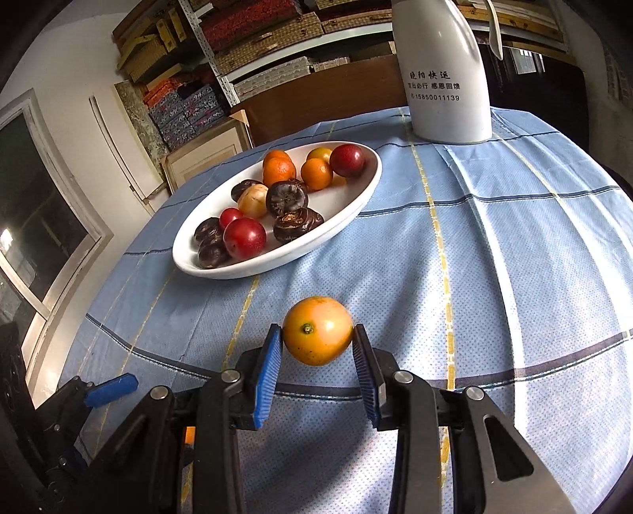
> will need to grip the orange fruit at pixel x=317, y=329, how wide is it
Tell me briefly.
Looks like 3.5 cm.
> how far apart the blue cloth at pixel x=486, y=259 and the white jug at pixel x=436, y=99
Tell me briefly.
It's about 25.4 cm.
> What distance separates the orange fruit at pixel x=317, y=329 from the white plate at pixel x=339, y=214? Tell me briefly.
About 9.4 cm, straight-line.
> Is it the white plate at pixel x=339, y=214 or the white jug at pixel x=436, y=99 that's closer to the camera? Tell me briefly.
The white plate is closest.
